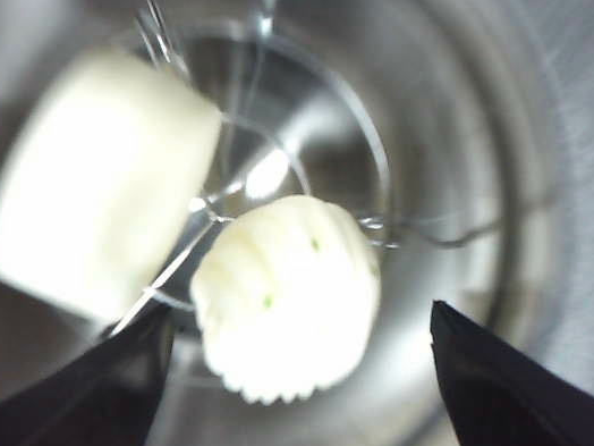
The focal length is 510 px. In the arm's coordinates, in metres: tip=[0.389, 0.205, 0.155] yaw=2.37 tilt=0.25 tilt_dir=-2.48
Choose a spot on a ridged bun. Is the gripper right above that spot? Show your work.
Ridged bun: pixel (286, 295)
Spot straight below the gripper: (304, 312)
Offset right in the image ≈ -0.004 m
Offset up in the image ≈ 0.004 m
Image right, in the arm's axes = (cos(yaw), sin(yaw)) = (cos(2.37), sin(2.37)) = (-0.717, 0.697)
Image up, in the arm's axes = (-sin(yaw), cos(yaw)) = (-0.697, -0.717)
Move = offset right × image right + offset up × image up = -0.004 × (-0.717, 0.697) + 0.004 × (-0.697, -0.717) = (0.000, -0.006) m
Goal = tip + move = (0.389, 0.205) + (0.000, -0.006) = (0.389, 0.199) m
Distance to move = √(0.000² + (-0.006)²) = 0.006 m
Lined up (within 0.02 m)? 0.006 < 0.02, so yes
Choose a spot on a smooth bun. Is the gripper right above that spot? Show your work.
Smooth bun: pixel (100, 181)
Spot straight below the gripper: (304, 312)
Offset right in the image ≈ -0.045 m
Offset up in the image ≈ 0.034 m
Image right, in the arm's axes = (cos(yaw), sin(yaw)) = (cos(2.37), sin(2.37)) = (-0.717, 0.697)
Image up, in the arm's axes = (-sin(yaw), cos(yaw)) = (-0.697, -0.717)
Move = offset right × image right + offset up × image up = -0.045 × (-0.717, 0.697) + 0.034 × (-0.697, -0.717) = (0.009, -0.056) m
Goal = tip + move = (0.389, 0.205) + (0.009, -0.056) = (0.398, 0.149) m
Distance to move = √(0.009² + (-0.056)²) = 0.057 m
Lined up (within 0.02 m)? 0.057 ≥ 0.02, so no
